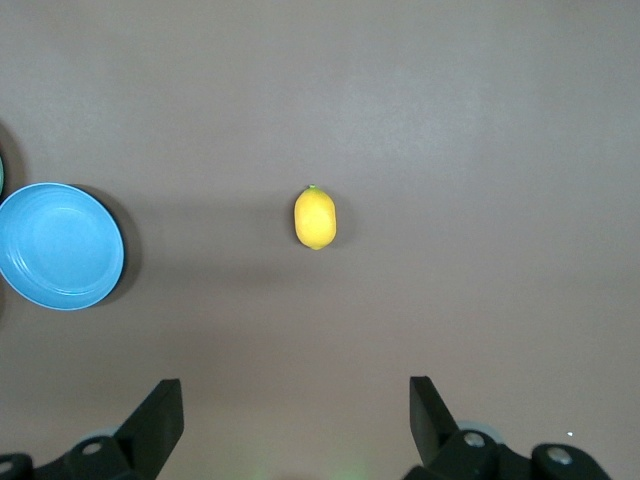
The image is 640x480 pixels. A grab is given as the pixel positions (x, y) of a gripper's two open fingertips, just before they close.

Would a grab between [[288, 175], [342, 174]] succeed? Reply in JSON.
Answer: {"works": false, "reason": "misses"}

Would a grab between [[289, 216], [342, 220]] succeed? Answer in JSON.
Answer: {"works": true}

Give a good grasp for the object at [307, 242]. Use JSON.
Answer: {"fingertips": [[289, 217], [342, 217]]}

